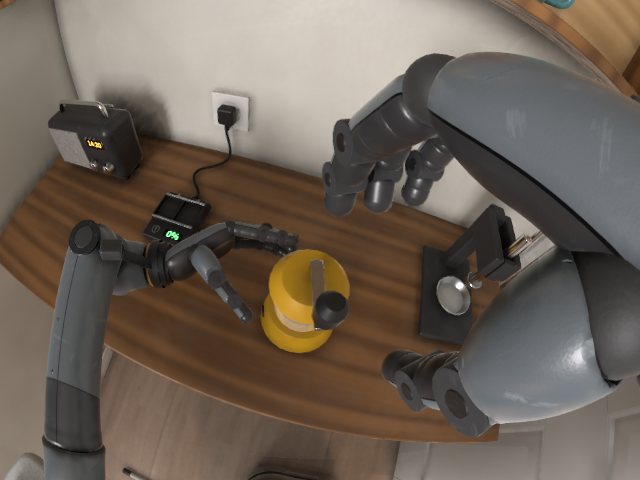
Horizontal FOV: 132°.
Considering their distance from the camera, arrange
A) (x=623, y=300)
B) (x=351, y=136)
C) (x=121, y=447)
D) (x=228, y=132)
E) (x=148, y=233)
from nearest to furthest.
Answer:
(x=623, y=300) → (x=351, y=136) → (x=148, y=233) → (x=228, y=132) → (x=121, y=447)

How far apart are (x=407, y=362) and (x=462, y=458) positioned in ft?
3.083

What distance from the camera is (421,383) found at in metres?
0.078

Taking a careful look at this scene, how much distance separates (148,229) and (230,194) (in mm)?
180

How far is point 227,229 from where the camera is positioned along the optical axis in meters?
0.349

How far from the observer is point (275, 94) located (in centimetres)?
46.6

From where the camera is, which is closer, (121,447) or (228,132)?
(228,132)

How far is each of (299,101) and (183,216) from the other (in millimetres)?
303

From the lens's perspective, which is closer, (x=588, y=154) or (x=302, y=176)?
(x=588, y=154)

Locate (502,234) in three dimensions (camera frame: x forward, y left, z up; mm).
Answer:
(388, -298, 9)

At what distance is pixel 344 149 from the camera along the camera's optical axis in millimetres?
95

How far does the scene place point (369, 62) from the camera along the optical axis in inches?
14.97

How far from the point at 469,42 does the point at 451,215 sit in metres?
0.396

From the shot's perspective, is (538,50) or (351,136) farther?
(538,50)

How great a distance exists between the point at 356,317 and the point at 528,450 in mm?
603

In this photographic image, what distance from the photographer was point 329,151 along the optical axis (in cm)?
55.1

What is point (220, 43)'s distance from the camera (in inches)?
15.38

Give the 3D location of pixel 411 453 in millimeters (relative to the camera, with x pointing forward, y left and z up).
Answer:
(896, -389, -907)

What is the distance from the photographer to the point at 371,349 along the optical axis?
1.397 feet

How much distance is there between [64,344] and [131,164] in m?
0.442

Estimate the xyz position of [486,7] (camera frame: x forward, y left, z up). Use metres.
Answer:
(0.248, -0.238, 0.333)

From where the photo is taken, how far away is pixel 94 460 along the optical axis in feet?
0.493

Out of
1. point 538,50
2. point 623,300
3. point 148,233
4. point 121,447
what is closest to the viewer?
point 623,300
